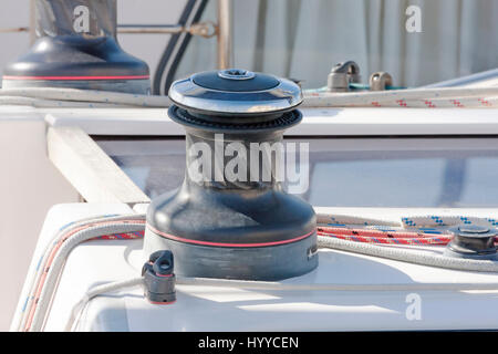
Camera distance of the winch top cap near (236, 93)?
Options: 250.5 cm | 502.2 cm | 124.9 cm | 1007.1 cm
124.9 cm
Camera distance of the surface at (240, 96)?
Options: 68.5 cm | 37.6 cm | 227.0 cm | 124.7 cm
124.7 cm
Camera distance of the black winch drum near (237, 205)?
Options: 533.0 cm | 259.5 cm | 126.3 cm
126.3 cm
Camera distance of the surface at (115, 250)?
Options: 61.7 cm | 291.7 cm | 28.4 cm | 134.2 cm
134.2 cm
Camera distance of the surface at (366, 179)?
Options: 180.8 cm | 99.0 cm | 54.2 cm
180.8 cm
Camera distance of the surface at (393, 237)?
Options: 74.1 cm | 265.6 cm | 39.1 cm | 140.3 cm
140.3 cm
